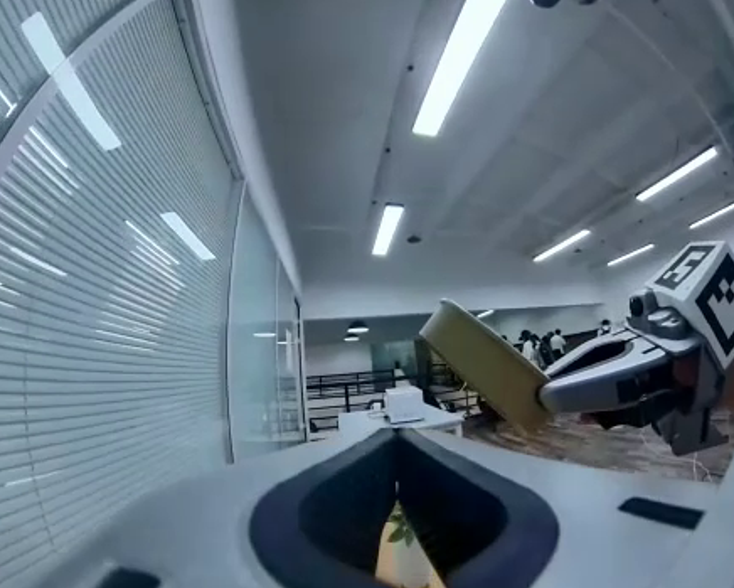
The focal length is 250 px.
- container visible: yes
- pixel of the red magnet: not found
